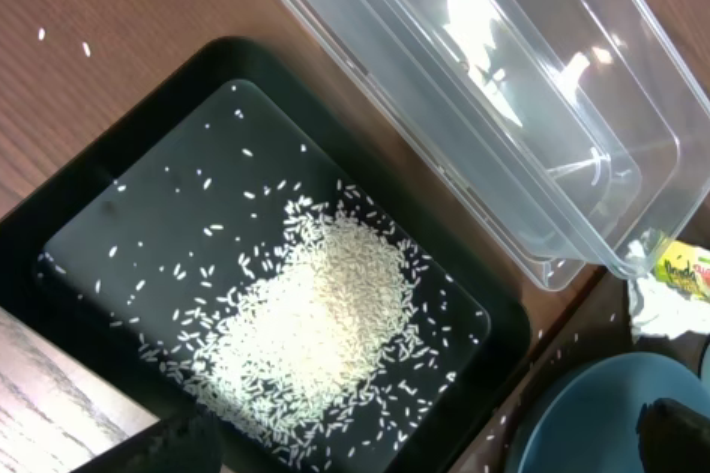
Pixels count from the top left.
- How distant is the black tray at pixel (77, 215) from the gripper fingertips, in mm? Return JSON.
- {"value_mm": 268}
